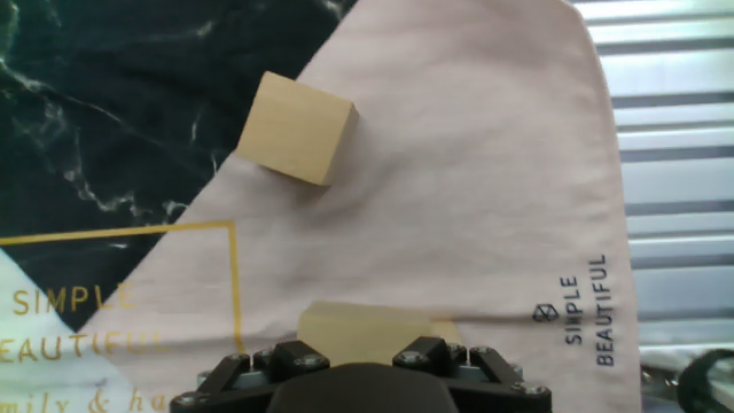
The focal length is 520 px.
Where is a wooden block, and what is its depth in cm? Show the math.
Location: (302, 119)
Edge pixels: (250, 113), (343, 146)
Span in pixels = √((343 − 250)² + (146 − 113)²) = 99 px
Physical span ≈ 6.0 cm
Depth = focal length × physical span ÷ span in pixels = 520 × 6.0 ÷ 99 = 31.5 cm
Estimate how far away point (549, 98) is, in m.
0.359
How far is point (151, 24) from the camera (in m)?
0.365
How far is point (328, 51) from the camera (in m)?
0.363
